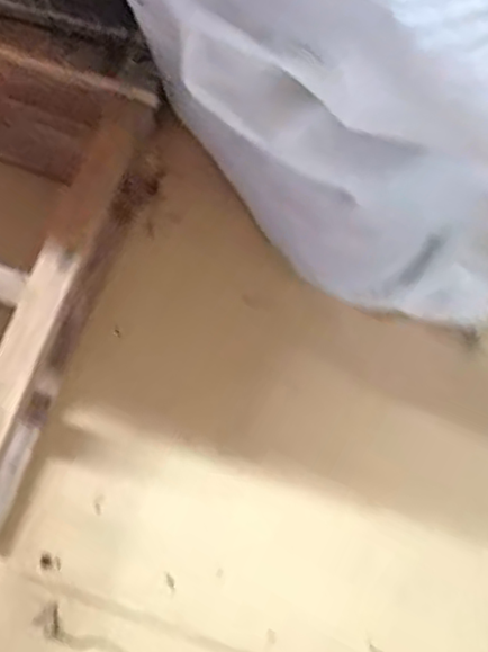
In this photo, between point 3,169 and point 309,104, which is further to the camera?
point 3,169

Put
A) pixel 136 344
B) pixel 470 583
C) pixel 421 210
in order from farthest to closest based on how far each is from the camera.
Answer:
pixel 136 344
pixel 470 583
pixel 421 210

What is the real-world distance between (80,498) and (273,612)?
0.726ft

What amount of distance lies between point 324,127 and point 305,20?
0.310 ft

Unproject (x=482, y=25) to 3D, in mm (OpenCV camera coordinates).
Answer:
(164, -210, 525)

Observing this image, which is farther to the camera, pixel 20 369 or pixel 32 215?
pixel 32 215

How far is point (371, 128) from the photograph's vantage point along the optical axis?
66.3 centimetres

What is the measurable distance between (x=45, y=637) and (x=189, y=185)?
498mm

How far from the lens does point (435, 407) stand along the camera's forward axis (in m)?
0.87

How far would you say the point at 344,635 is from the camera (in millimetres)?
801

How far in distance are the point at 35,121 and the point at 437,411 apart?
542mm

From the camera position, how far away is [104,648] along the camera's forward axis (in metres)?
0.76

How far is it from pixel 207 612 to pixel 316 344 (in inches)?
11.94

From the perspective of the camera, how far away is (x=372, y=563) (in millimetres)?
821

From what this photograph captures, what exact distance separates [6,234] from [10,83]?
222 millimetres

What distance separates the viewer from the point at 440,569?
32.85 inches

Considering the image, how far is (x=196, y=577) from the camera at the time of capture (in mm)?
793

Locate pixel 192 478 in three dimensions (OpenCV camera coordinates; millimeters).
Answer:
(-58, 156, 814)

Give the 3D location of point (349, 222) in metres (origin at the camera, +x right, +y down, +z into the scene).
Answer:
(0.102, -0.106, 0.758)

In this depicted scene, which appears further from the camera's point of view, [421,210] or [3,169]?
[3,169]

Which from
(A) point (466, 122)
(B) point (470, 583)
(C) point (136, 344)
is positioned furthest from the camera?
(C) point (136, 344)

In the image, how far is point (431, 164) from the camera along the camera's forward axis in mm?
686

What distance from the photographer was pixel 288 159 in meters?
0.68
